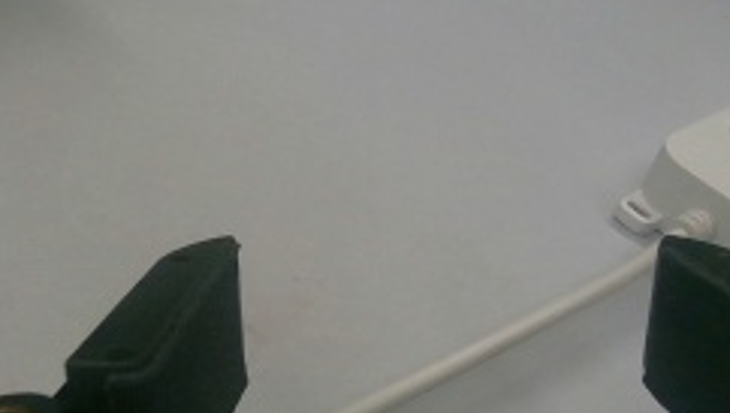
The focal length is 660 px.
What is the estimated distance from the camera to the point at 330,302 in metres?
0.221

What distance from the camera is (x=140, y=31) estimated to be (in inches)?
13.71

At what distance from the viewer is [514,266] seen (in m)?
0.242

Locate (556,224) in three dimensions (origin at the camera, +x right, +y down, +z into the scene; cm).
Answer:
(7.7, 0.7, 26.1)

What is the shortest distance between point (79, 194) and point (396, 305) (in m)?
0.128

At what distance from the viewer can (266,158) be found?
0.277 m

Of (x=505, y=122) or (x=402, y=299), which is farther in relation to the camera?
(x=505, y=122)

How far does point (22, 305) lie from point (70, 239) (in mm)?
32

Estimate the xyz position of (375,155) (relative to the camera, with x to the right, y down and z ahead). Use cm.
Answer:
(0.5, -2.2, 28.5)

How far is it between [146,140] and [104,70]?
2.39 inches

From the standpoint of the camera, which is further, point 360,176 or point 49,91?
point 49,91

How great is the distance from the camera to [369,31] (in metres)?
0.369

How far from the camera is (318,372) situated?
0.200m

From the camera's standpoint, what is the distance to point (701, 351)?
8.7 centimetres

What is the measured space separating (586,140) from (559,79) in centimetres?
5.3

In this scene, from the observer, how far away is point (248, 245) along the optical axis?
23.8cm

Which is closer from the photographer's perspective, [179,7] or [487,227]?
[487,227]
